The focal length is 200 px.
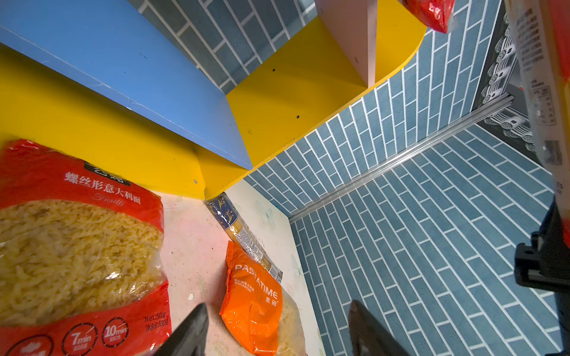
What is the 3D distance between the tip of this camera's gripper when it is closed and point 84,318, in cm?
18.1

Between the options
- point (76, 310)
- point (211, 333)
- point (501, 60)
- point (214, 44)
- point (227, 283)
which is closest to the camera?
point (76, 310)

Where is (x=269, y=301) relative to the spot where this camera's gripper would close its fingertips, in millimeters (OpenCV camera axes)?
(-16, 165, 338)

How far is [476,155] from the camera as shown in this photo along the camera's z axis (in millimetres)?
722

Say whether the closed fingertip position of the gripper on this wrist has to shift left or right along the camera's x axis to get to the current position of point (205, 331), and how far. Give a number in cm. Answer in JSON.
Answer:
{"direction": "left", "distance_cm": 3.0}

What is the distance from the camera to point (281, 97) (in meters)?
0.425

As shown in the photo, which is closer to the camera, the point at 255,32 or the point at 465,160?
the point at 255,32

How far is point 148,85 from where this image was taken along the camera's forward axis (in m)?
0.243

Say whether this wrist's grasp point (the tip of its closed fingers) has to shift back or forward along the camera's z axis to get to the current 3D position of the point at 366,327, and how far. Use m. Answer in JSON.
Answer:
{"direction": "back", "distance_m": 0.020}

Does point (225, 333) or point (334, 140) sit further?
point (334, 140)

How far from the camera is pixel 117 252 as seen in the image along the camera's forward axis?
8.51 inches

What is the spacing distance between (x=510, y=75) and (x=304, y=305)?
1010 millimetres

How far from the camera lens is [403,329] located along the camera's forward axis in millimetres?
624

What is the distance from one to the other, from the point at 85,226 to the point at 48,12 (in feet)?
0.582

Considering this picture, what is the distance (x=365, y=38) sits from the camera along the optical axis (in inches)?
10.58

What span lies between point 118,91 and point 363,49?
31.5cm

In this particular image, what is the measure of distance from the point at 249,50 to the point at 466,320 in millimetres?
887

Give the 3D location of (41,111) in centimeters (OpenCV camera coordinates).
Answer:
(-29.7, -9.9, 25.3)

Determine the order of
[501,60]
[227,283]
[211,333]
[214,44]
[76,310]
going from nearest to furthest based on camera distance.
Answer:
[76,310] < [211,333] < [227,283] < [214,44] < [501,60]

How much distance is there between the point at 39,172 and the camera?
7.50 inches

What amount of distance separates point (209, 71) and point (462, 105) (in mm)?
885

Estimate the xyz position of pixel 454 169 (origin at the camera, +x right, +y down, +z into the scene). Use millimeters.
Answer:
(655, -87, 738)

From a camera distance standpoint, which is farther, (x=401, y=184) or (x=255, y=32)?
(x=401, y=184)

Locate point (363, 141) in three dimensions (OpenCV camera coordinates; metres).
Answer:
(0.329, -0.189, 0.758)

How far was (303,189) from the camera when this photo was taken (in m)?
0.891

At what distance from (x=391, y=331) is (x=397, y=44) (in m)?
0.729

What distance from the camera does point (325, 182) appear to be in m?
0.892
